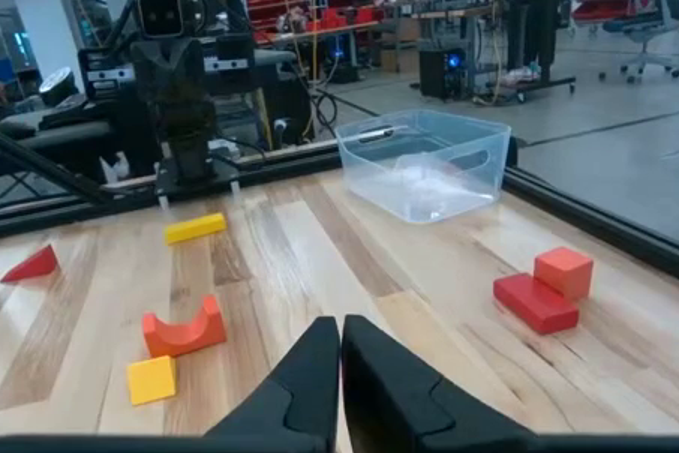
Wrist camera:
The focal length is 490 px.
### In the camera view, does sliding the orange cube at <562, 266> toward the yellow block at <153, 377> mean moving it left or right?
Left.

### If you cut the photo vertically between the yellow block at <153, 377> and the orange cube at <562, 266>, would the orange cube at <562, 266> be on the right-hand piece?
Yes.

